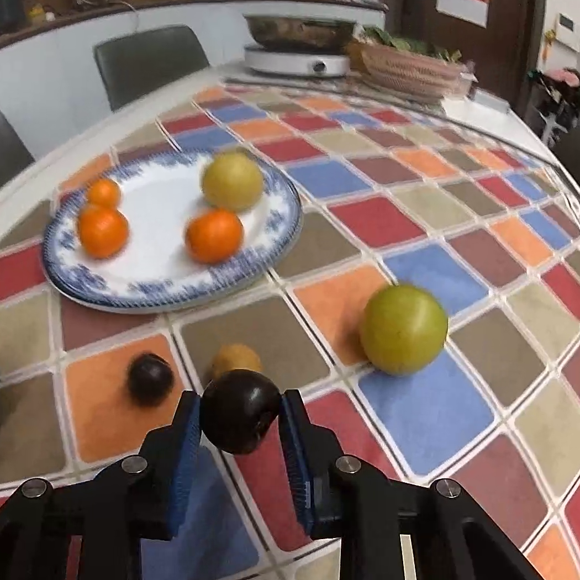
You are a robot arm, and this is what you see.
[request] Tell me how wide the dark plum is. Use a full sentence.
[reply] The dark plum measures 2.6 centimetres across.
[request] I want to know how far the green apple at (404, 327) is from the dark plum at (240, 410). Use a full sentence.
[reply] Between the green apple and the dark plum, the distance is 9.3 centimetres.
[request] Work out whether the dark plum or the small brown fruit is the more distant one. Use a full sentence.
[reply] When the dark plum and the small brown fruit are compared by camera distance, the farther is the small brown fruit.
